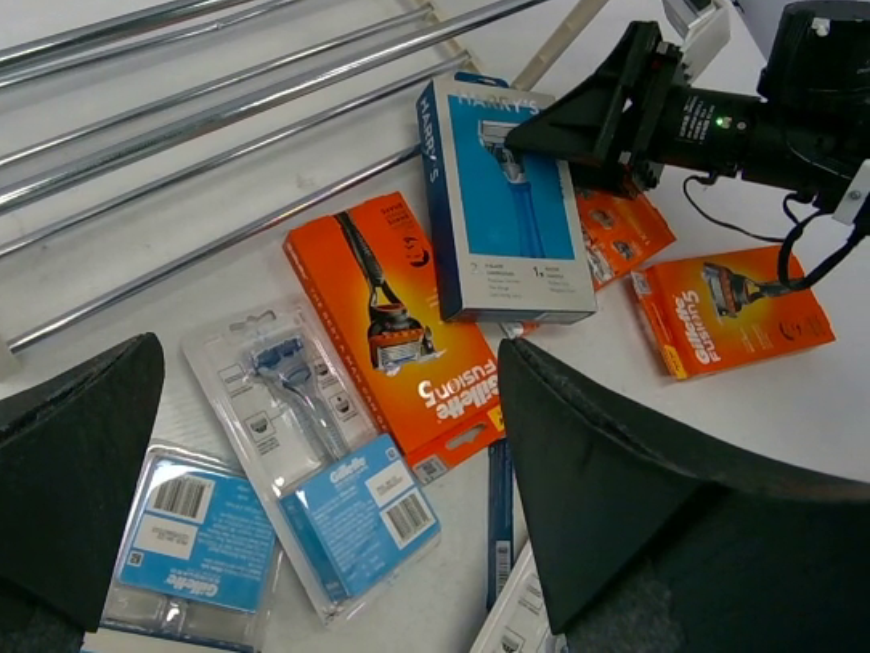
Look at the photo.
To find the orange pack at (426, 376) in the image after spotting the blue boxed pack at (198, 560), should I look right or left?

right

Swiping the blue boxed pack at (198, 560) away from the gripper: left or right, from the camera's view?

left

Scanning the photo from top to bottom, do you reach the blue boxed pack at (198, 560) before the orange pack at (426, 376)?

no

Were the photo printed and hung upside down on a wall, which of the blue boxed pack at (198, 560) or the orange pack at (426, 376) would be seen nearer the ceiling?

the blue boxed pack

